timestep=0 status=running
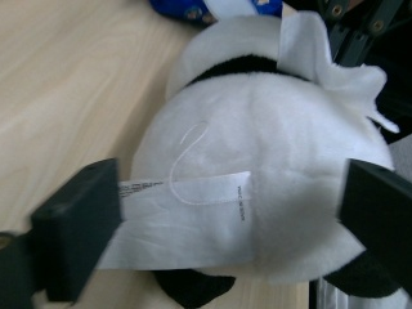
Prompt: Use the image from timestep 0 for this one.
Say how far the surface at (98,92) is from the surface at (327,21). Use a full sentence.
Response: The surface at (98,92) and the surface at (327,21) are 18 centimeters apart.

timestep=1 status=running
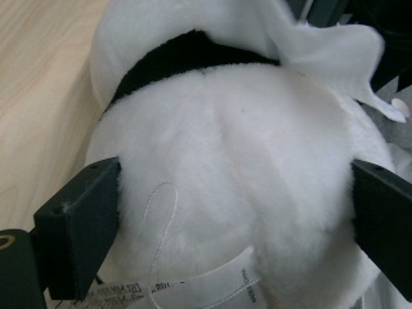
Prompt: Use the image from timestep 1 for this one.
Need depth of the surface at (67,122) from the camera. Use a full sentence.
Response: The surface at (67,122) appears at a camera distance of 20 centimeters.

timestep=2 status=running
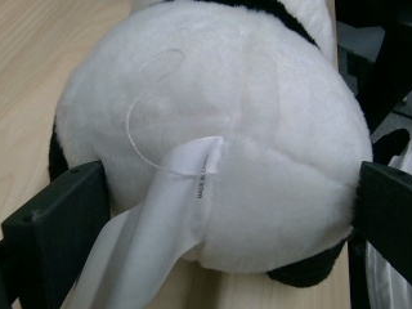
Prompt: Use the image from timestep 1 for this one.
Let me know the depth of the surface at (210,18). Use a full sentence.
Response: The distance from the camera to the surface at (210,18) is 11 centimeters.

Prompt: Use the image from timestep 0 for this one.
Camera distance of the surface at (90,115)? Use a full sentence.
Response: The distance between the lens and the surface at (90,115) is 23 centimeters.

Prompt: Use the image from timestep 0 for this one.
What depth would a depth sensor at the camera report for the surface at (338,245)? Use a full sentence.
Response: Relative to the camera, the surface at (338,245) sits at a depth of 12 centimeters.

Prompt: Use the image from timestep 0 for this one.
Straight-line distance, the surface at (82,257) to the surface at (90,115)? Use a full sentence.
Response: The distance from the surface at (82,257) to the surface at (90,115) is 18 centimeters.

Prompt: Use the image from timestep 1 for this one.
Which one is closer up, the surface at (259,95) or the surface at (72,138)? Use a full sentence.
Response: Out of the surface at (259,95) and the surface at (72,138), closest to the camera is the surface at (259,95).

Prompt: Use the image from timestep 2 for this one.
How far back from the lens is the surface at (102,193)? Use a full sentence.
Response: The camera is separated from the surface at (102,193) by 9 centimeters.

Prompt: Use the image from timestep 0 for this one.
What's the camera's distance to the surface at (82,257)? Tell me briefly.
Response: The surface at (82,257) is at a depth of 7 centimeters.

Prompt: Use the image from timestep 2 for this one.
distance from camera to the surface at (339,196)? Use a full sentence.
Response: From where the picture was taken, the surface at (339,196) is about 8 centimeters away.

